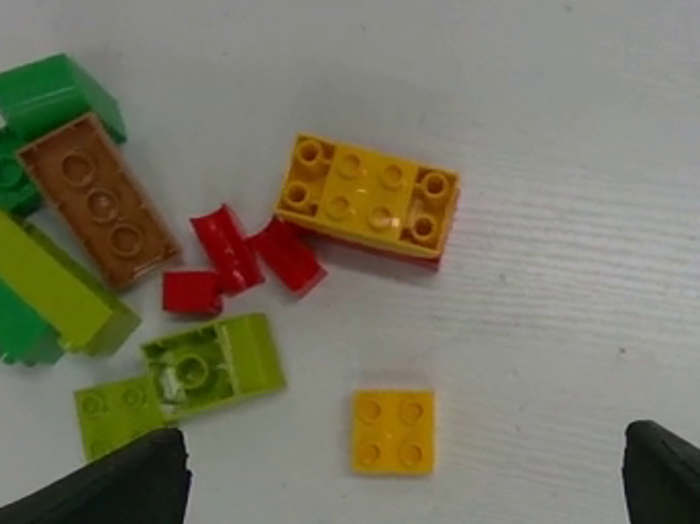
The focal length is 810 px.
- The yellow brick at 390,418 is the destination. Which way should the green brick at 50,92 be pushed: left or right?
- Right.
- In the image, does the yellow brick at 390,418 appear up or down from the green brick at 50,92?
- Down.
